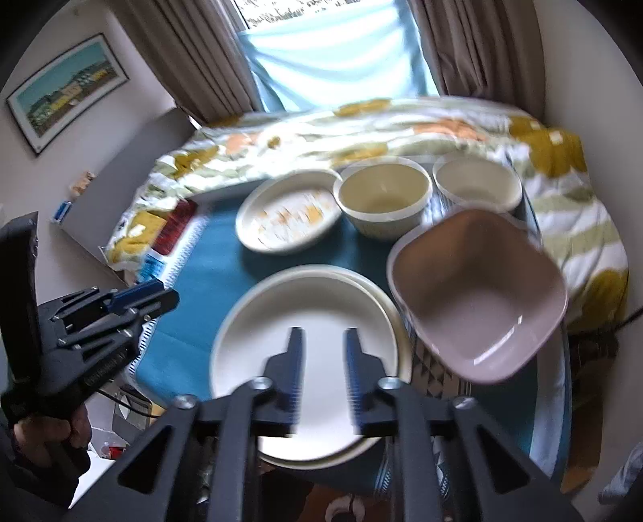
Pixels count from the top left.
Point (337, 453) is how far from the camera?
(1) 15.1 cm
(2) 32.9 cm
(3) 7.0 cm
(4) 71.7 cm
1

Is it point (430, 421) or point (328, 350) that's farther from the camera?
(1) point (328, 350)
(2) point (430, 421)
1

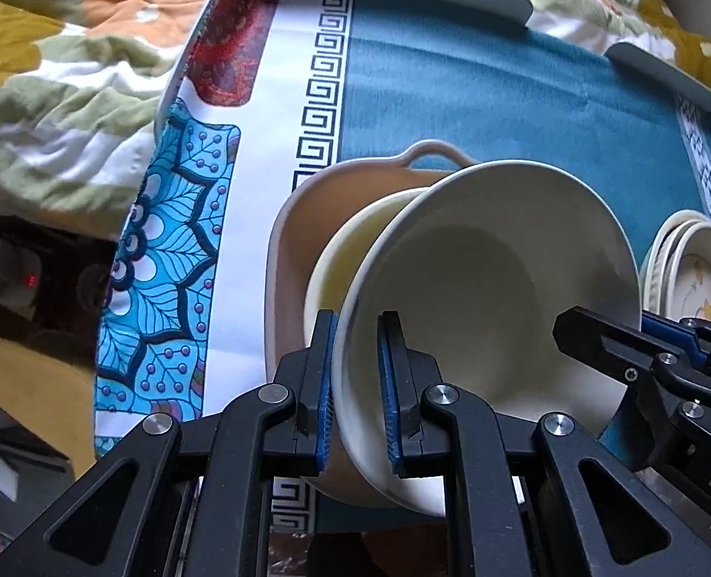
Point (95, 188) is how far from the camera?
(1) 23.7 cm
(2) 39.0 cm
(3) 14.4 cm
2

Is it point (189, 280) or point (251, 23) that's farther from the camera?
(1) point (251, 23)
(2) point (189, 280)
1

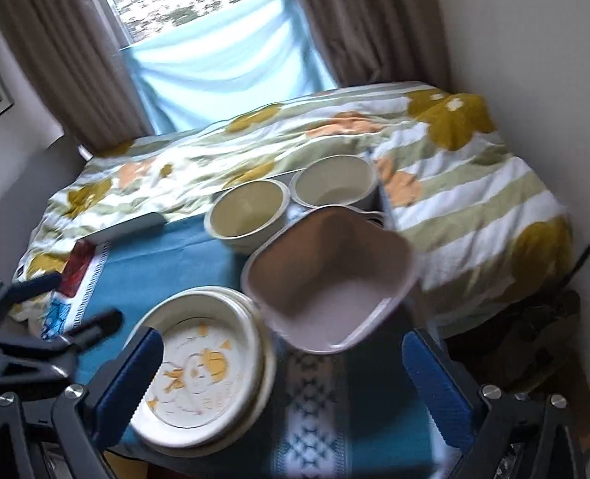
Point (343, 77) is how far from the camera?
(1) 131.4 cm
(2) 282.9 cm
1

Is it point (284, 383) or point (441, 31) that's farther from the camera?
(1) point (441, 31)
(2) point (284, 383)
1

